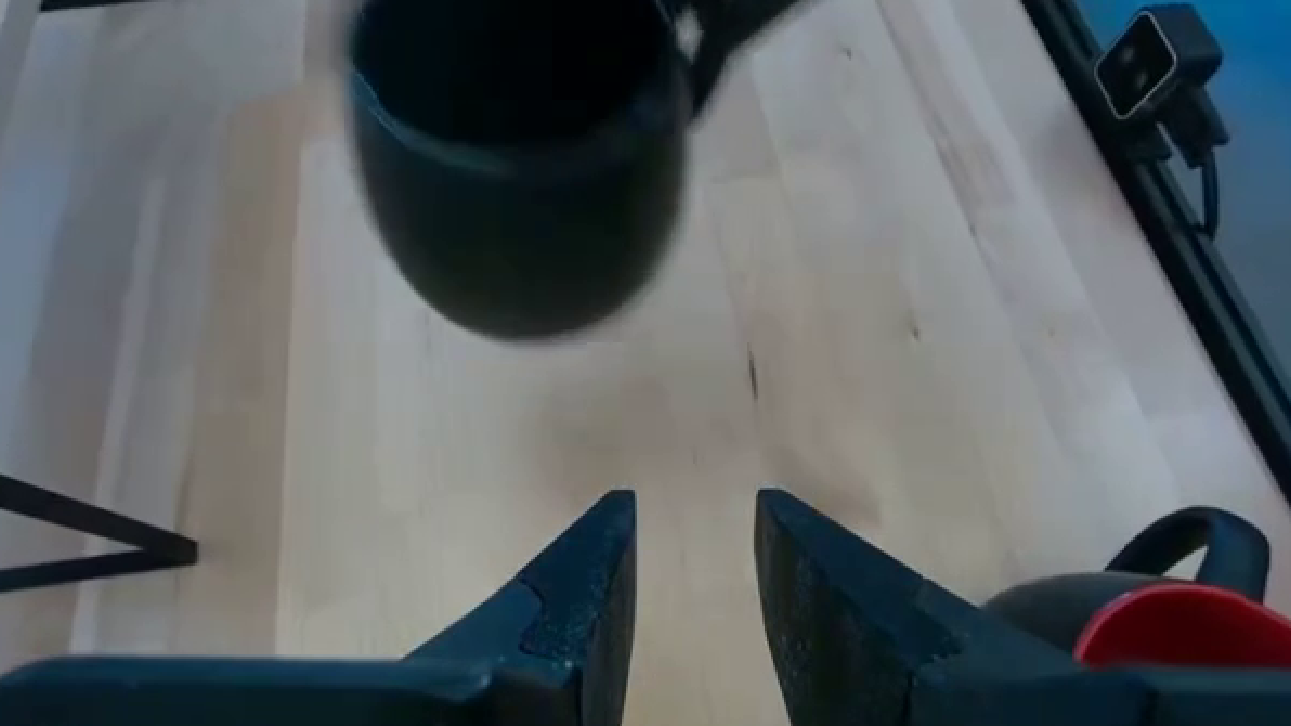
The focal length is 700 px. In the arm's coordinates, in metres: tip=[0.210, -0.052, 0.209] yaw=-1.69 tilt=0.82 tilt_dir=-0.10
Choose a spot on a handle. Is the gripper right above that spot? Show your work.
Handle: pixel (1196, 527)
Going straight down, the gripper lands at: (664, 664)
Error right in the picture ≈ 0.190 m
Error up in the picture ≈ 0.036 m
Picture right, in the arm's axes = (cos(yaw), sin(yaw)) = (cos(-1.69), sin(-1.69)) = (-0.119, -0.993)
Picture up, in the arm's axes = (-sin(yaw), cos(yaw)) = (0.993, -0.119)
Move = error right · picture right + error up · picture up = 0.190 · (-0.119, -0.993) + 0.036 · (0.993, -0.119) = (0.013, -0.193) m
Target = tip + move = (0.210, -0.052) + (0.013, -0.193) = (0.223, -0.245) m
Distance to move = √(0.013² + (-0.193)²) = 0.193 m
Lined up (within 0.02 m)? 0.193 ≥ 0.02, so no
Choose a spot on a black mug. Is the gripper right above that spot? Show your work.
Black mug: pixel (546, 222)
Going straight down, the gripper lands at: (664, 664)
Error right in the picture ≈ -0.032 m
Error up in the picture ≈ 0.087 m
Picture right, in the arm's axes = (cos(yaw), sin(yaw)) = (cos(-1.69), sin(-1.69)) = (-0.119, -0.993)
Picture up, in the arm's axes = (-sin(yaw), cos(yaw)) = (0.993, -0.119)
Move = error right · picture right + error up · picture up = -0.032 · (-0.119, -0.993) + 0.087 · (0.993, -0.119) = (0.090, 0.021) m
Target = tip + move = (0.210, -0.052) + (0.090, 0.021) = (0.300, -0.031) m
Distance to move = √(0.090² + 0.021²) = 0.092 m
Lined up (within 0.02 m)? 0.092 ≥ 0.02, so no
